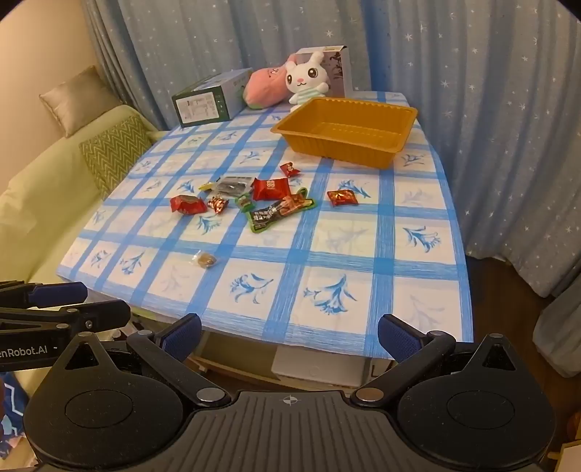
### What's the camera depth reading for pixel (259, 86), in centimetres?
73.5 cm

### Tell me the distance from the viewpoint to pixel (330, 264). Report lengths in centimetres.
36.5 cm

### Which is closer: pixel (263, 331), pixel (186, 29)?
Pixel (263, 331)

